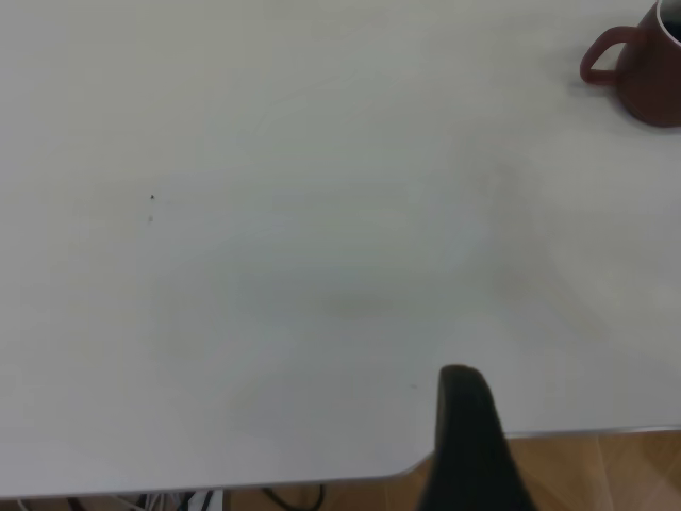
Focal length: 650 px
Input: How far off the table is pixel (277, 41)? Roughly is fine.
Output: Its height is 0 centimetres.
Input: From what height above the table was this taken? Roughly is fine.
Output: The camera is at 46 centimetres.
